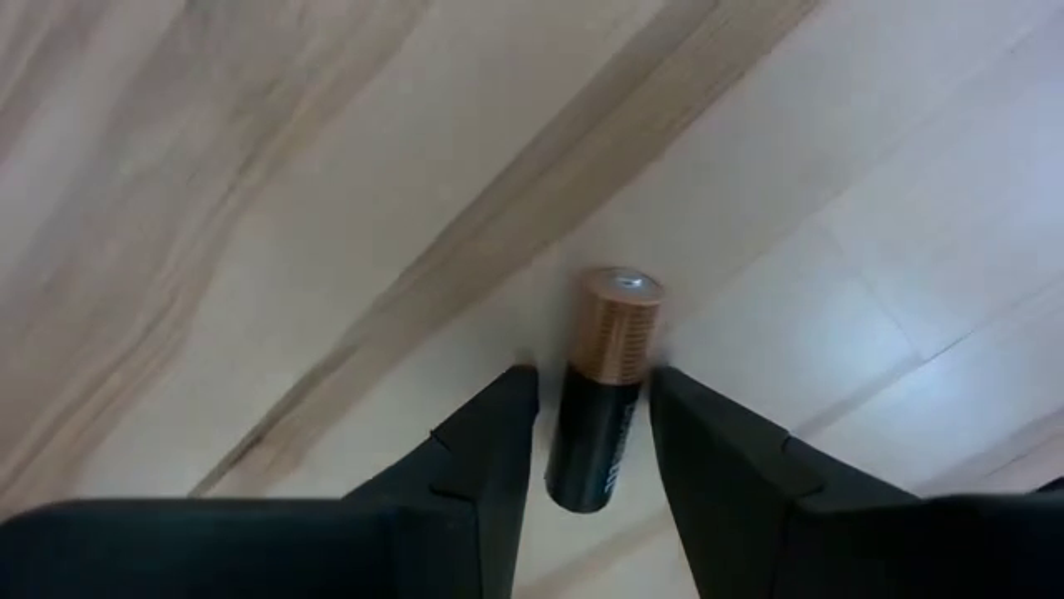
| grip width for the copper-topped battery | 13 millimeters. |
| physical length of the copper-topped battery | 19 millimeters. |
